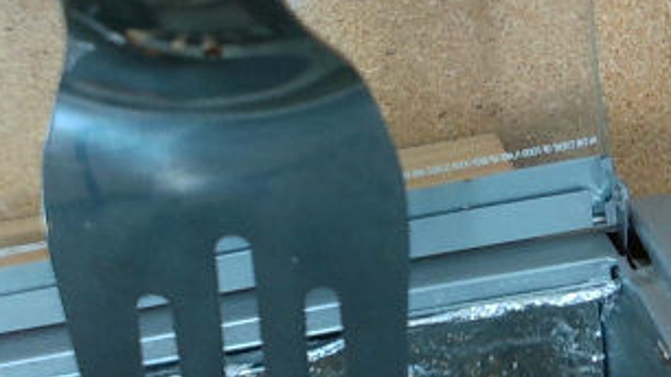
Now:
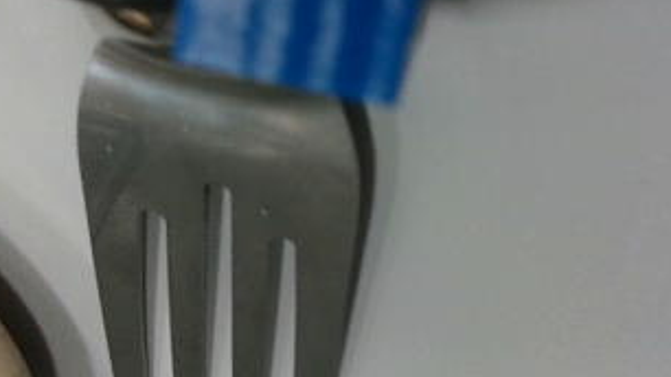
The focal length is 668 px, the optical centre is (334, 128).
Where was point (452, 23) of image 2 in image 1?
out of view
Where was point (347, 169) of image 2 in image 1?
moved
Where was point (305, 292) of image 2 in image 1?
moved
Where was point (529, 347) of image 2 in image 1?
out of view
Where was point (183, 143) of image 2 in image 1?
moved
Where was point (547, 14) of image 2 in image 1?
out of view
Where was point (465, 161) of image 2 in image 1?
out of view
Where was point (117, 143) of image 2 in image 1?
moved
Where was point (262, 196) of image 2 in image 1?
moved
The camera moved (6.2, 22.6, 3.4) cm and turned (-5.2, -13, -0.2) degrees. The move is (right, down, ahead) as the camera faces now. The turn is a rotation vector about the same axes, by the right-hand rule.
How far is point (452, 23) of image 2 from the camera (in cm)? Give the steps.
Match in image 1: out of view, so can't triangulate
Estimated depth ≈ 8.3 cm
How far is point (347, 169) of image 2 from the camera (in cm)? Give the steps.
Match in image 1: it moved, so can't triangulate
Estimated depth ≈ 8.2 cm
